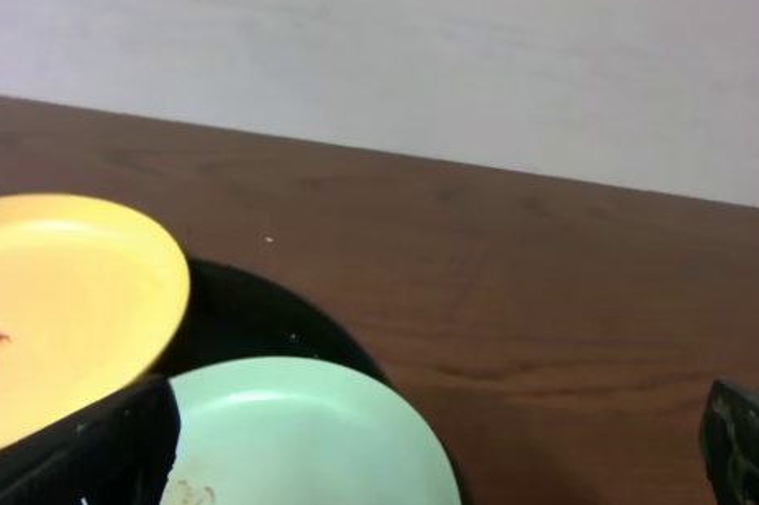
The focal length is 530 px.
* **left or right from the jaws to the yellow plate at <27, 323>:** Left
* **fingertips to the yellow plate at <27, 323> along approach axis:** 17 centimetres
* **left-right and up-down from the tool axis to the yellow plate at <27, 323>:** Left by 23 centimetres, then down by 10 centimetres
